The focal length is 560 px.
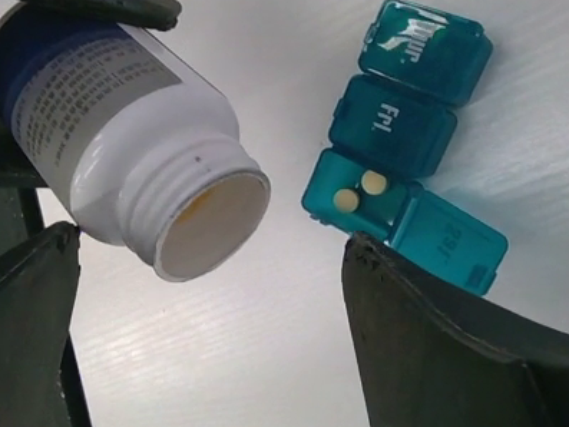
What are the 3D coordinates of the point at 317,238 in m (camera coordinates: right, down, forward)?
(0.014, 0.011, 0.248)

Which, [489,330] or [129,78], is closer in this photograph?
[489,330]

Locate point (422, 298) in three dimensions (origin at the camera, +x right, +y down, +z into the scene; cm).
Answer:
(2.3, 1.4, 10.0)

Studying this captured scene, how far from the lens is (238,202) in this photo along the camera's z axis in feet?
0.44

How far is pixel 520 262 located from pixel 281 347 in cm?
10.8

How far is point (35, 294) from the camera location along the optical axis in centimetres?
11.2

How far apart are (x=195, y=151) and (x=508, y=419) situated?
0.08 metres

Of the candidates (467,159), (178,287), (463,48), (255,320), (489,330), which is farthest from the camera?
(178,287)

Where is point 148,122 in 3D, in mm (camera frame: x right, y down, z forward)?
(-31, -20, 123)

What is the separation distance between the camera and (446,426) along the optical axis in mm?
87

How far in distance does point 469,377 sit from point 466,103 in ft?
0.51

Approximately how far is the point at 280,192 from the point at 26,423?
16.4 cm

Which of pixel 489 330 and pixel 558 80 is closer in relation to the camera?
pixel 489 330

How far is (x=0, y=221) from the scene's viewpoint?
1.222 ft

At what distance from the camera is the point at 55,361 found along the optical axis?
128mm

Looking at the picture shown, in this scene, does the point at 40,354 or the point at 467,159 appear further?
the point at 467,159

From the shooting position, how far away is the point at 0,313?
0.09m

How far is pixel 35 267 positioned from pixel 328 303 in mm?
154

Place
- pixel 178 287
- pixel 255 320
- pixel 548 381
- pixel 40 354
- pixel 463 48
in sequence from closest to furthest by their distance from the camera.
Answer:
pixel 548 381
pixel 40 354
pixel 463 48
pixel 255 320
pixel 178 287

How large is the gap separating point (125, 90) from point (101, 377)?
0.809 ft

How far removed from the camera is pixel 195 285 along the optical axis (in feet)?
0.94

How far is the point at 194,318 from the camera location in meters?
0.29

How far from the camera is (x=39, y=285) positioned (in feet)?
0.38
